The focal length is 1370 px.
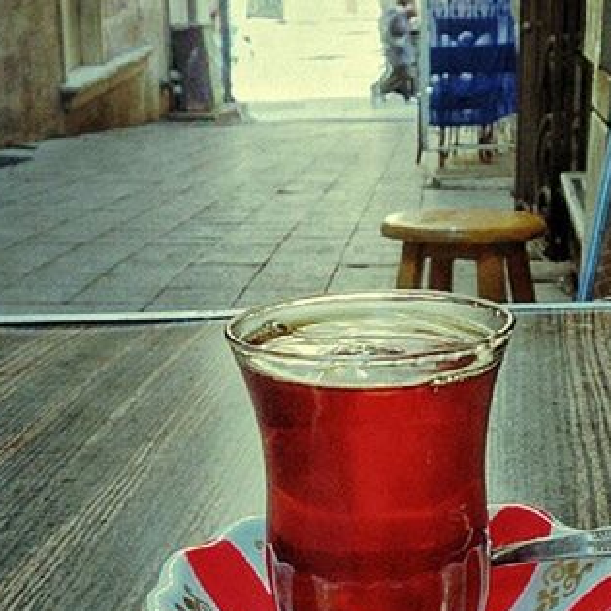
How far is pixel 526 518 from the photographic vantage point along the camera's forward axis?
875 millimetres

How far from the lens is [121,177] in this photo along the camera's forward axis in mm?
8406

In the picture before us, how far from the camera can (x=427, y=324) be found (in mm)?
853

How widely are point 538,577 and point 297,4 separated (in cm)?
2637

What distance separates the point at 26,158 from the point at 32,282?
4252mm

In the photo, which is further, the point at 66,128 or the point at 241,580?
the point at 66,128

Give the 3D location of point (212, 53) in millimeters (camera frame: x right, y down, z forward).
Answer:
(-1052, -2848, 15406)

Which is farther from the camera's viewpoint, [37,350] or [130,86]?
[130,86]

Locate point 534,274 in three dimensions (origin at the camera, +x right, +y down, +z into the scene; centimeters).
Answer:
(91, -12, 546)

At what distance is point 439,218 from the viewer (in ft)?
12.0

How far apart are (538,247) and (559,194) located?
0.38 m

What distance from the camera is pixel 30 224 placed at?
6664mm

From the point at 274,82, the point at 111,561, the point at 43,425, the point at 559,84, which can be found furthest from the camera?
the point at 274,82

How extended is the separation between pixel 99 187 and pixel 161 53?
23.6 ft

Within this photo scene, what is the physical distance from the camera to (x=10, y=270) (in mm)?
5556

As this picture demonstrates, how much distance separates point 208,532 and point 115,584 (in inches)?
4.0

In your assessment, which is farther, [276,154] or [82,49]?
[82,49]

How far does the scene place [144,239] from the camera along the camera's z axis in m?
6.17

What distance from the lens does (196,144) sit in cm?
1023

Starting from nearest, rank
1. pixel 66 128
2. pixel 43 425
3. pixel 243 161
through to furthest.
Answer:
pixel 43 425, pixel 243 161, pixel 66 128

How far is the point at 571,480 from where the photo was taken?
3.59 ft

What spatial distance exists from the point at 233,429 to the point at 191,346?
30cm

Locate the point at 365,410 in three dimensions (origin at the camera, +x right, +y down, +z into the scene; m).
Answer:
(0.03, 0.06, 0.72)
